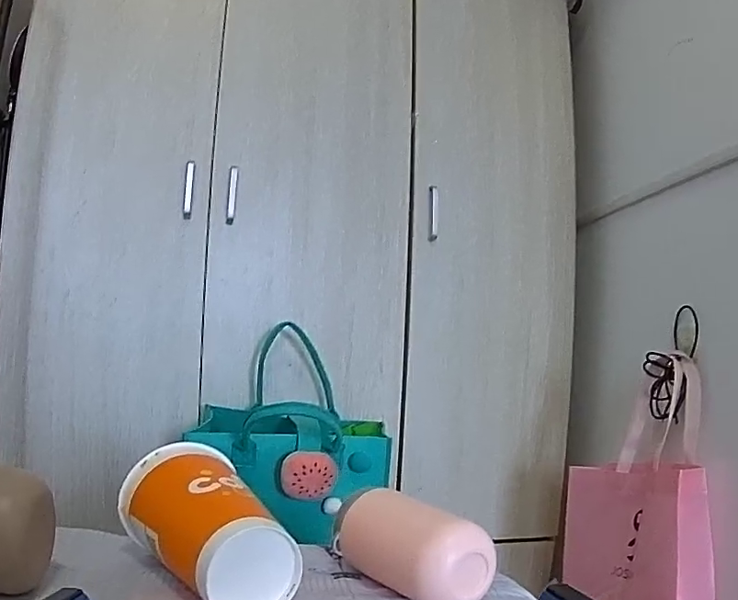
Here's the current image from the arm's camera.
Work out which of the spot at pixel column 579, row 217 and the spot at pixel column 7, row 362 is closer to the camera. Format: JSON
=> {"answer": "spot at pixel column 7, row 362"}
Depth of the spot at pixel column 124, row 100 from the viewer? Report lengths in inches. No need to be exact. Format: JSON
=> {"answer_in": 43}
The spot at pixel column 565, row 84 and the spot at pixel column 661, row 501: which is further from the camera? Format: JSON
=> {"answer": "spot at pixel column 565, row 84"}
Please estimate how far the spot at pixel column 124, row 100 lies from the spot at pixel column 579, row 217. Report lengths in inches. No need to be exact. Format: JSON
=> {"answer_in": 35}
